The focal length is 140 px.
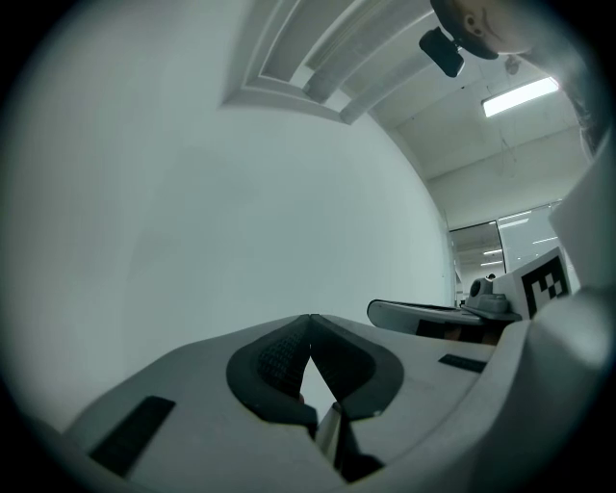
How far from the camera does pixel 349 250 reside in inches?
19.52

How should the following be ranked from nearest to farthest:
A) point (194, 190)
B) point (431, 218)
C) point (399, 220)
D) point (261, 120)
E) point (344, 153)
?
point (194, 190) → point (261, 120) → point (344, 153) → point (399, 220) → point (431, 218)

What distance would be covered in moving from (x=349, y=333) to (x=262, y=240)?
12.05 inches

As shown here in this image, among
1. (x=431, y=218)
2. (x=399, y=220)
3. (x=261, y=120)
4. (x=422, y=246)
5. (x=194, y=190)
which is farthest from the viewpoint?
(x=431, y=218)

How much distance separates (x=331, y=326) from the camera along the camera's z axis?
83 millimetres

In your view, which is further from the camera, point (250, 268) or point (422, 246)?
point (422, 246)

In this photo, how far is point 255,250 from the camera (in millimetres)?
328

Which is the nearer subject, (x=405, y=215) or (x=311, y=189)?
(x=311, y=189)

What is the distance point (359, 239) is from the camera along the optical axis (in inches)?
21.14

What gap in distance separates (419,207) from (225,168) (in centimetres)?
153.1

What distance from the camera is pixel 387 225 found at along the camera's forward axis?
69.2cm

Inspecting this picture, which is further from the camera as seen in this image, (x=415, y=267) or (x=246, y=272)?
(x=415, y=267)

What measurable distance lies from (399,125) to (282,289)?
2.94 m

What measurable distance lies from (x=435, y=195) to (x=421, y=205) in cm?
208.4

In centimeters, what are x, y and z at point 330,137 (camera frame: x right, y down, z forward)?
(10.0, -49.4, 57.1)

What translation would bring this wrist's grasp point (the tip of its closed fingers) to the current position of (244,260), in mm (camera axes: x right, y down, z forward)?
(-152, -18, 202)

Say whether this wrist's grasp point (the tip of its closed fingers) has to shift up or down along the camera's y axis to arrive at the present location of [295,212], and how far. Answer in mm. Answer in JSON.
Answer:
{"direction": "up", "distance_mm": 146}

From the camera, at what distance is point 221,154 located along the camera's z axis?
1.026 ft

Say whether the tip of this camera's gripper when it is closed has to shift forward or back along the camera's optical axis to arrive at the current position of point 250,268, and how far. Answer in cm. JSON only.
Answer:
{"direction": "forward", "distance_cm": 20.6}

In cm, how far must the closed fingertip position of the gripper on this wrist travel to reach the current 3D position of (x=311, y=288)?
28.7

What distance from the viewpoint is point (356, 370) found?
6.0cm

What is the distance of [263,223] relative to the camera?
34.8 centimetres

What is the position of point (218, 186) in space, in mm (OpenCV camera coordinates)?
(-217, -140, 300)

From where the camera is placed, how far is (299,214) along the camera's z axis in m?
0.41

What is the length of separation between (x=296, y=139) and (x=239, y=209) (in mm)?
352

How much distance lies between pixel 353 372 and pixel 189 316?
0.33 m

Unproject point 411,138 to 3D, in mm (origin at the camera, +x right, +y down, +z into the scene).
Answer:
(1795, -1872, 1880)
